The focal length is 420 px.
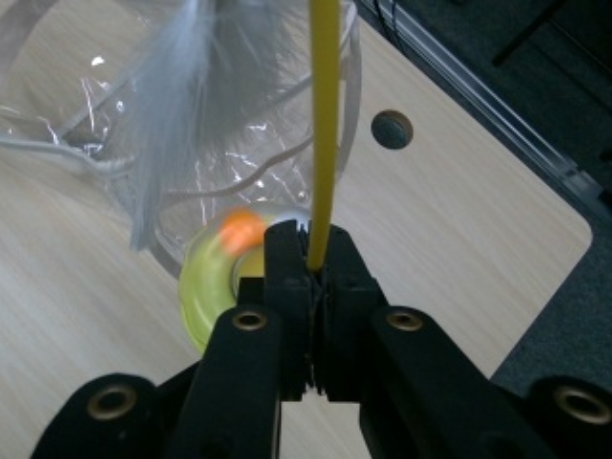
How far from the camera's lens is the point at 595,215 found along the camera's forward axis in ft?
4.221

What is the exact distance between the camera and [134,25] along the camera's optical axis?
0.450 meters

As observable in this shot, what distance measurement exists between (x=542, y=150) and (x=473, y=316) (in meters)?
1.054

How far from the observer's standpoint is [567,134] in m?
1.332

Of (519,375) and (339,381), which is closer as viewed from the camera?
(339,381)

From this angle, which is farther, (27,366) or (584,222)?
(584,222)

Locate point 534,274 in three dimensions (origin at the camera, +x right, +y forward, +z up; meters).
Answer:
(0.247, 0.476, -0.049)

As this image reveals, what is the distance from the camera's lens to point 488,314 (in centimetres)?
45.6

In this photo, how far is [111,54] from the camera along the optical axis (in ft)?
1.437

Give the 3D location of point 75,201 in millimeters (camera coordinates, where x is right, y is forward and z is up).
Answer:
(-233, 398, 28)

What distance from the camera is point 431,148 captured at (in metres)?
0.487

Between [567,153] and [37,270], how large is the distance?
1.424 m

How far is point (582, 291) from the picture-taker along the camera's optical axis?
1223 mm

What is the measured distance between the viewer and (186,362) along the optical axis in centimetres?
38.7

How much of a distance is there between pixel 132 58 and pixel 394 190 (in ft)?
1.061

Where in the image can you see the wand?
(324, 123)

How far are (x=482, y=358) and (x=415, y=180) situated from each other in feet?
0.651

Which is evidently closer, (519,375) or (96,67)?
(96,67)
